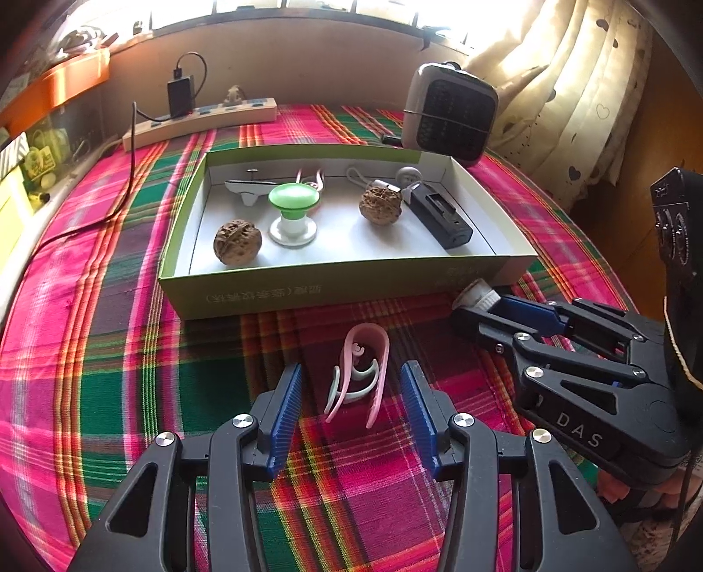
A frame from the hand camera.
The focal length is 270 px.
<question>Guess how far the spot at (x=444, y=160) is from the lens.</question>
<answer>9.6 inches.</answer>
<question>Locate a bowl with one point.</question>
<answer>Bowl not visible.</answer>
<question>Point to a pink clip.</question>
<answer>(x=358, y=374)</answer>
